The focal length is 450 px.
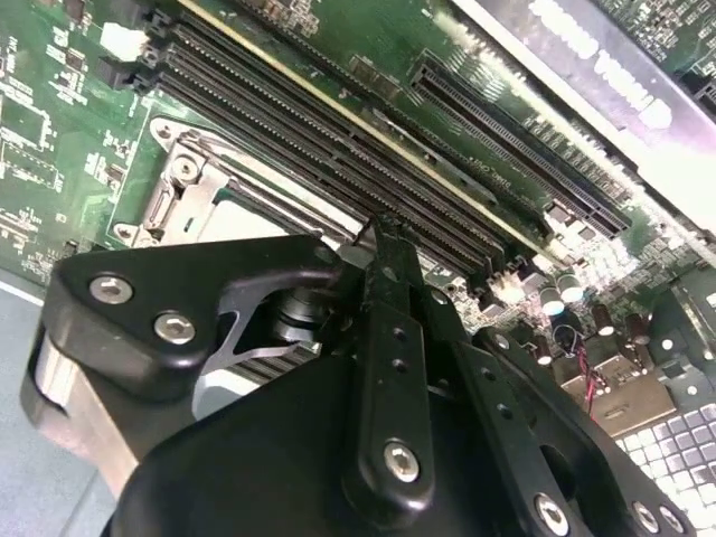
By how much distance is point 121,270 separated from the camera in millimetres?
75

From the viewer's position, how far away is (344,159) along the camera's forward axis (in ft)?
0.495

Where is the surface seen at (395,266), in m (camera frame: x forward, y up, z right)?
(0.127, 0.000, 0.011)

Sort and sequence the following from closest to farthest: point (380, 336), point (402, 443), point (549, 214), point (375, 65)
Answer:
1. point (402, 443)
2. point (380, 336)
3. point (375, 65)
4. point (549, 214)

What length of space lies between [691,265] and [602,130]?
134 millimetres

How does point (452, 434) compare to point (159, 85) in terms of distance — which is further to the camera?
point (159, 85)

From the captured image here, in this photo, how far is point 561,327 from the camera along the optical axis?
0.578 ft

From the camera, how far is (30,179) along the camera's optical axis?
0.175m

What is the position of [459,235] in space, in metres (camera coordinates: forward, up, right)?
(0.164, 0.011, 0.038)

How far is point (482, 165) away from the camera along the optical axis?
0.493 feet

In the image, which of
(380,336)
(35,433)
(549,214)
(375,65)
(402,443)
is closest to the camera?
(402,443)

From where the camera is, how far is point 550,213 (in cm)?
15.7

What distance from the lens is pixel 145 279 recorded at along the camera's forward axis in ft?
0.249

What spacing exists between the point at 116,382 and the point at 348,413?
0.119 ft

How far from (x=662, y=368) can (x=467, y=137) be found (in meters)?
0.120

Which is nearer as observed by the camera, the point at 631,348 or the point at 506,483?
the point at 506,483

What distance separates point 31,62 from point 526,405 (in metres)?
0.180

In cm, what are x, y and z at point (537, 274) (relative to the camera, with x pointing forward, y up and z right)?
(15.4, -0.3, 6.3)

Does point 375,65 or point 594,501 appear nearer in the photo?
point 594,501

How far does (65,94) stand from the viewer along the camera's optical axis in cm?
15.0

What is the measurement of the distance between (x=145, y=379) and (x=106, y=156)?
129 mm

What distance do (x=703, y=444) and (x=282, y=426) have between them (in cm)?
16.7

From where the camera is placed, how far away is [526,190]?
154 millimetres
